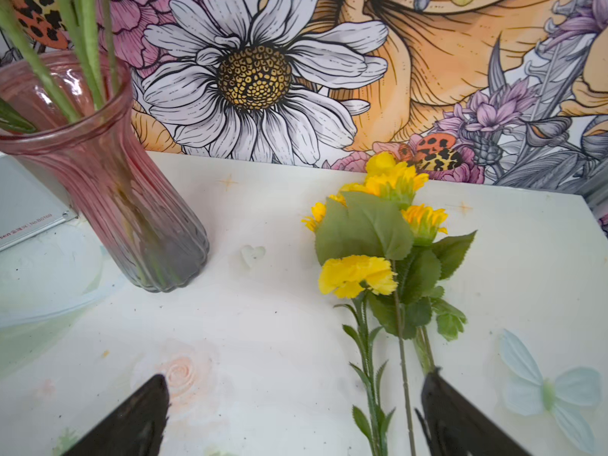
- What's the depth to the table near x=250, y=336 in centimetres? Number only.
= 29.1
